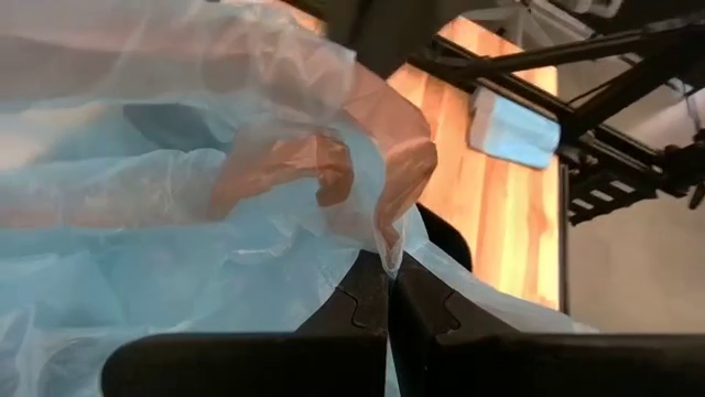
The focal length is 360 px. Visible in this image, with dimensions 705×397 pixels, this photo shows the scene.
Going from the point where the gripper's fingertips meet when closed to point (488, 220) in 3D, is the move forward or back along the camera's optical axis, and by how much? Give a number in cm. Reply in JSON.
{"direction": "forward", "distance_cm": 40.1}

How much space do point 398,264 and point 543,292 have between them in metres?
0.485

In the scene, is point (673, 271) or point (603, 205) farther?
point (673, 271)

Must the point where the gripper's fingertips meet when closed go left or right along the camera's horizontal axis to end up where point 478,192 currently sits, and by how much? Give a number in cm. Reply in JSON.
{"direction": "right", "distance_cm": 17.1}

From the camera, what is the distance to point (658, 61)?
0.478 meters

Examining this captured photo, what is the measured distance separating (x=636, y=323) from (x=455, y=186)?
1.603 meters

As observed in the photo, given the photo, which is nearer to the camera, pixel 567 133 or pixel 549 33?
pixel 567 133

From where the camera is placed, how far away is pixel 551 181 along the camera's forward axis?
584 millimetres

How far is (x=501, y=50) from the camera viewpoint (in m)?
0.669

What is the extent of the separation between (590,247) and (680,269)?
0.583 metres

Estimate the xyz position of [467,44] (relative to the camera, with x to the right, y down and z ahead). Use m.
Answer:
(0.203, -0.284, 0.642)

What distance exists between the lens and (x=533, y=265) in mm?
505

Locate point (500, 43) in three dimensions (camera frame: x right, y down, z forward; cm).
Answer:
(27.7, -30.2, 67.7)

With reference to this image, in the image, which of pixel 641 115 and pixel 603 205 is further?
pixel 641 115

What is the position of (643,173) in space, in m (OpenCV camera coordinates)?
(0.528, -0.052, 0.646)

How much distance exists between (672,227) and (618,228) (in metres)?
0.428

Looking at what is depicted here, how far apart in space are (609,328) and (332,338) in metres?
1.888

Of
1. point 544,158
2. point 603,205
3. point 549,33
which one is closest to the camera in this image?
point 544,158

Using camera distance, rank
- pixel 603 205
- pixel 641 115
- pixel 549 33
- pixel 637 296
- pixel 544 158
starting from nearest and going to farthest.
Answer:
pixel 544 158, pixel 603 205, pixel 637 296, pixel 549 33, pixel 641 115

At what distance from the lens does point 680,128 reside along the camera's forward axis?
2.298 meters

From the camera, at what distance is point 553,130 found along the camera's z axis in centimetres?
58.5

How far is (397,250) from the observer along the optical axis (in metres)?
0.100

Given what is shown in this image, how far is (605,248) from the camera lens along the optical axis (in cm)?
168.0

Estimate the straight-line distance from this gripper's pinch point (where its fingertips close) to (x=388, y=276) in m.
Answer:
0.025

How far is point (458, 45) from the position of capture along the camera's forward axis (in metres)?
0.593

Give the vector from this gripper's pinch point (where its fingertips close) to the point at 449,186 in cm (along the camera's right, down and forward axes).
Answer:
(12.5, -4.0, 40.1)

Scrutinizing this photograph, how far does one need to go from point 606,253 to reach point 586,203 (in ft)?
3.884
